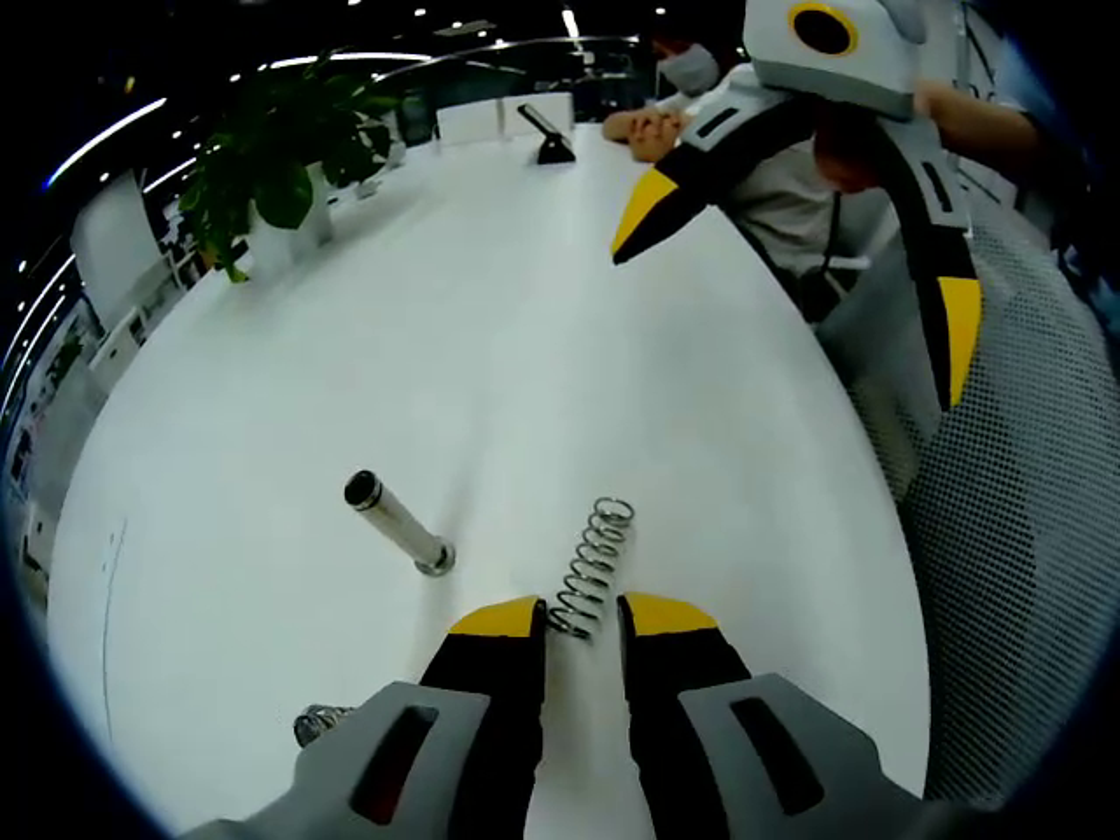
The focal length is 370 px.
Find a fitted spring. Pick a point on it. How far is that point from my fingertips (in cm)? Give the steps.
Where the fingertips would meet: pixel (586, 599), depth ≈ 11.6 cm
Fitted spring: pixel (588, 576), depth ≈ 13.2 cm
Forward = object depth − fingertip depth = 13.2 − 11.6 = 1.6 cm
Right of the fingertips ≈ 0.1 cm
Down from the fingertips ≈ -0.2 cm
Straight-line distance = √(forward² + right² + down²) = √(1.6² + 0.1² + (-0.2)²) = 1.6 cm
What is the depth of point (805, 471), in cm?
15.4
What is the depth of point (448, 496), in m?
0.156
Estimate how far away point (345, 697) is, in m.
0.097
